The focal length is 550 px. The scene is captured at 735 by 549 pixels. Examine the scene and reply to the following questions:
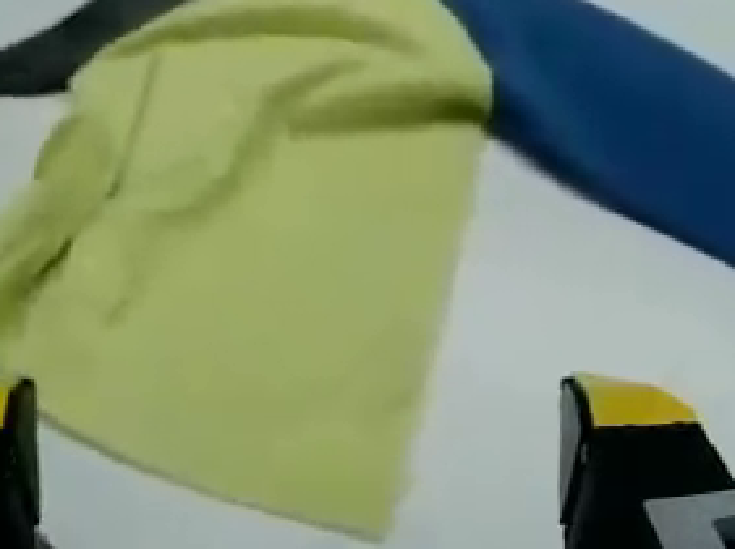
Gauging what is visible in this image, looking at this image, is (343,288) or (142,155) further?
(142,155)

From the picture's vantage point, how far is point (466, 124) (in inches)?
11.08

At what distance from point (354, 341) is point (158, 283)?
10.6 cm

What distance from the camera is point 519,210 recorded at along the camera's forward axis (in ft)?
0.835

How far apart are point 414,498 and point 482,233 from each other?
0.121 meters

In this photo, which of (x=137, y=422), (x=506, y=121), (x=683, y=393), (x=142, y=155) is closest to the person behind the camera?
(x=683, y=393)

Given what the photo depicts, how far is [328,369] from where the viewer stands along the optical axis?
0.771 feet

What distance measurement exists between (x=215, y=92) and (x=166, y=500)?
0.797 feet

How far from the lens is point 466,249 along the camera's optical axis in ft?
0.824

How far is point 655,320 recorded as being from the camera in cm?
21.7

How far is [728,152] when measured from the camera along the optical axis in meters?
0.238

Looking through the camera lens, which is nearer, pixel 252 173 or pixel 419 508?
pixel 419 508

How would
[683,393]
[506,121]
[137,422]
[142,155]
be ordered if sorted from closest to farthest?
[683,393], [137,422], [506,121], [142,155]

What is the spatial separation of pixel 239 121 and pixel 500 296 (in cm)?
17.2

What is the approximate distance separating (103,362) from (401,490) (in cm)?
15.4

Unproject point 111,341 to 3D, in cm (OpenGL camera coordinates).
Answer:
(-12.5, -3.8, -25.6)

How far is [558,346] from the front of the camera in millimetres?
222

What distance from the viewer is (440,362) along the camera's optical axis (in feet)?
0.751

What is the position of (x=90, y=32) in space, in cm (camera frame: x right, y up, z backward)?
(-24.1, 20.3, -40.5)

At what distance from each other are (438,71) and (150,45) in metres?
0.229

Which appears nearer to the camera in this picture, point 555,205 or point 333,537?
point 333,537

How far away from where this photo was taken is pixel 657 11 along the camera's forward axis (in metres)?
0.295

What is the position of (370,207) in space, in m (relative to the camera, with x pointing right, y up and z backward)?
(0.001, 0.032, -0.269)
